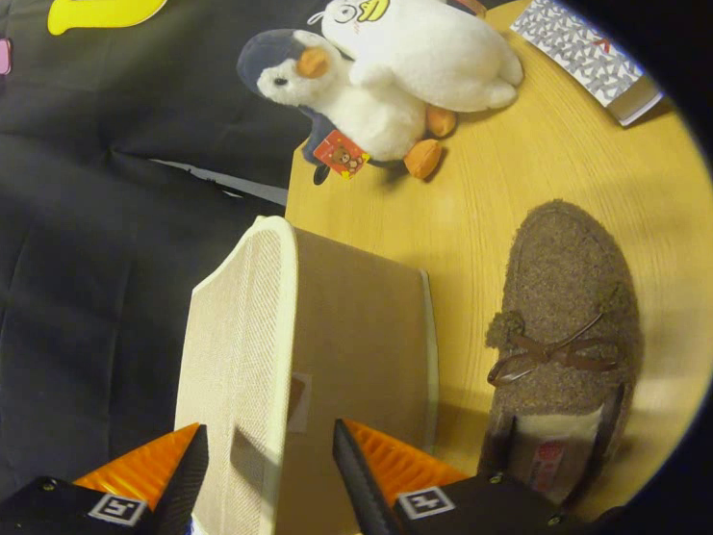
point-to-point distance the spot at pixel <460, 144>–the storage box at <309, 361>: 281mm
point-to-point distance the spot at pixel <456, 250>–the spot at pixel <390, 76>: 188mm
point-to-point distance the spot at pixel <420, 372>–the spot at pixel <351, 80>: 290mm
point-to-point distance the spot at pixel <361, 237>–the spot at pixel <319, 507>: 345mm
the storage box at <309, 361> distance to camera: 161mm
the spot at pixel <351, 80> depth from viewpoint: 241mm
